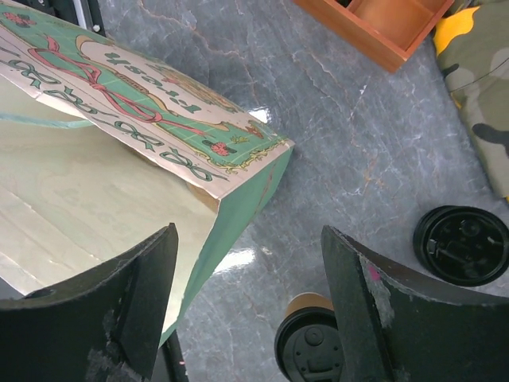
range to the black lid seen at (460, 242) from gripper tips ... 0.319 meters
